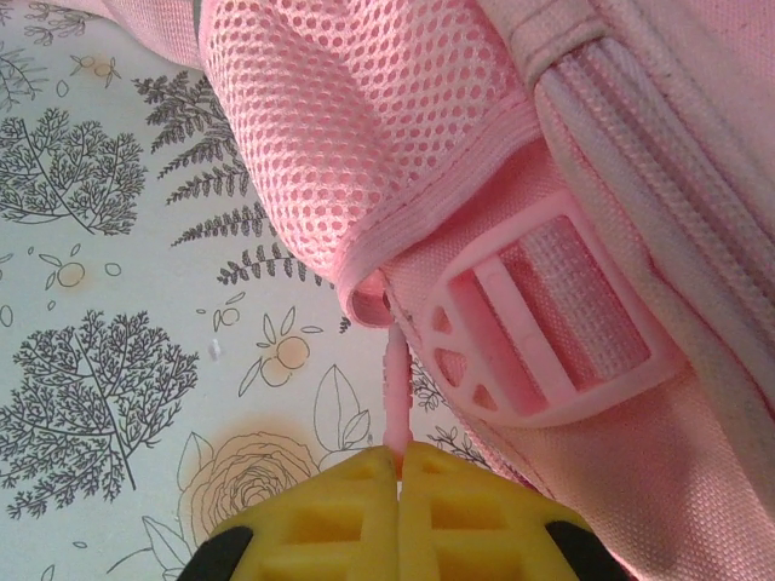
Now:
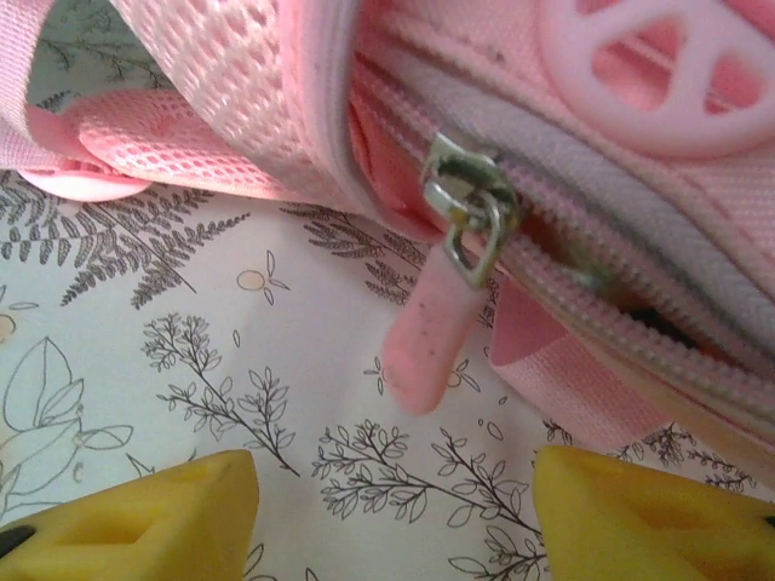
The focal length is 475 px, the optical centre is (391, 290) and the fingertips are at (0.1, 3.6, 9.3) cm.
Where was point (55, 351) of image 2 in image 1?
[342, 379]
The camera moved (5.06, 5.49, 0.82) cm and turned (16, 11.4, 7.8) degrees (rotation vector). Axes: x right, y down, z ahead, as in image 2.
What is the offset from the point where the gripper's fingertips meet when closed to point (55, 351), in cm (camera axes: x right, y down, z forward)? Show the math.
Same point in image 1: (342, 379)
Lens distortion: small
Corrected for the turn = (342, 379) rotated by (-16, -11.4, -7.8) degrees = (257, 549)
Parallax in x = 257 − 55 = 202 px
Pixels from centre = 257 − 391 = -134 px
Depth = (focal length × move right − pixels from centre × move ahead) ÷ parallax = (475 × 5.06 − (-134) × 0.82) ÷ 202 = (2403.5 − (-109.88)) ÷ 202 = 2513.38 ÷ 202 = 12.4 cm
Right of the camera = (x − centre x) × depth ÷ focal length = (55 − 391) × 12.4 ÷ 475 = -8.8 cm
Down from the camera = (y − centre y) × depth ÷ focal length = (351 − 290) × 12.4 ÷ 475 = 1.6 cm
Offset = (right, down, depth) − fingertips = (-8.8, 1.6, 12.4) − (0.1, 3.6, 9.3) = (-8.9, -2.0, 3.1) cm
If I closed now, would that point be between the fingertips? no
